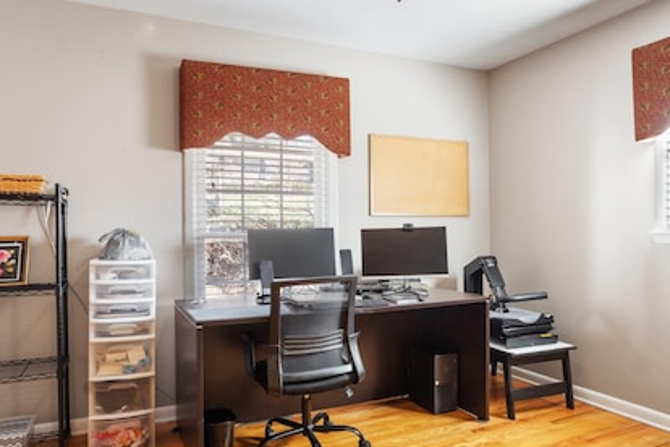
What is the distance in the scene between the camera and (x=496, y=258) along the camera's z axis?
12.8 ft

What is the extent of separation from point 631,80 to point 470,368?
2.03 metres

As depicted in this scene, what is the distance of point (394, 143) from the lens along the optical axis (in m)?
3.78

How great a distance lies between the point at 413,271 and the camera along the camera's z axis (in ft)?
10.9

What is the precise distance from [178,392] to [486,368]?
1.83 meters

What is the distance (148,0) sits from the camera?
9.83 feet

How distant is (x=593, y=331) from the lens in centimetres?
328

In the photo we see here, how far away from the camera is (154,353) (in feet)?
9.48

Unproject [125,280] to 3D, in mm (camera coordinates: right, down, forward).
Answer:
(-1111, 309, 2703)

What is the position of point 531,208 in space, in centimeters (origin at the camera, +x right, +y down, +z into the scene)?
(151, -11, 377)

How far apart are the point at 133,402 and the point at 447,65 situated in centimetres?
329

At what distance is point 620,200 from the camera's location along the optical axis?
3095mm

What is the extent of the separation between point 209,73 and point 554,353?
2.81 metres

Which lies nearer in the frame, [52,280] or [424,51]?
[52,280]

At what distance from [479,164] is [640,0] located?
5.20 ft

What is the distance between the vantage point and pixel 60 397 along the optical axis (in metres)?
2.61

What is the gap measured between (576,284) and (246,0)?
9.22 ft

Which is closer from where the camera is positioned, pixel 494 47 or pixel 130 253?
pixel 130 253

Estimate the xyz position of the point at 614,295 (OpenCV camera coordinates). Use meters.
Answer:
(1.80, 0.47, 3.14)

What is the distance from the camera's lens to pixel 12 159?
9.44 feet

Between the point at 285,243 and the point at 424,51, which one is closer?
the point at 285,243
